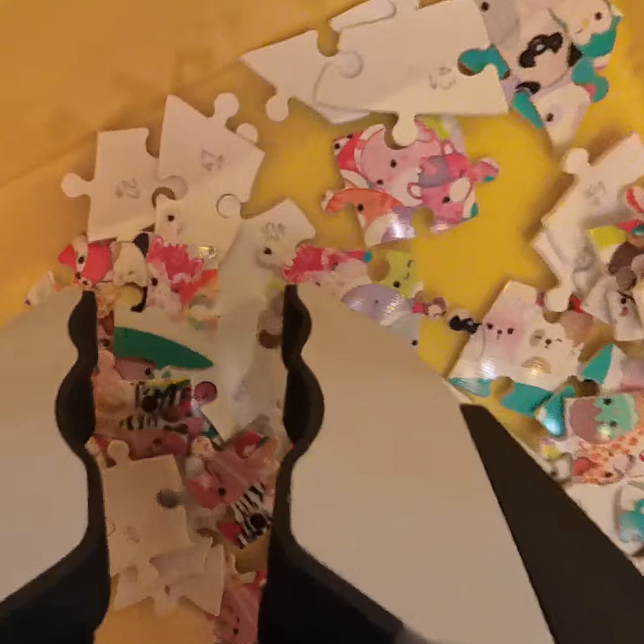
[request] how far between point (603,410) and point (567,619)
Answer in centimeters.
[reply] about 10.2 centimeters
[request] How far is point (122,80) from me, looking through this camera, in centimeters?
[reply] about 11.2 centimeters
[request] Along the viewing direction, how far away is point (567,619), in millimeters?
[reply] about 69 millimeters
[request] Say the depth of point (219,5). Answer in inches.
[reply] about 4.1 inches
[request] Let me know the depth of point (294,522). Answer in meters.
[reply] about 0.074 meters
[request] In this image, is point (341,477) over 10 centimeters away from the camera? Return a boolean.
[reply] false
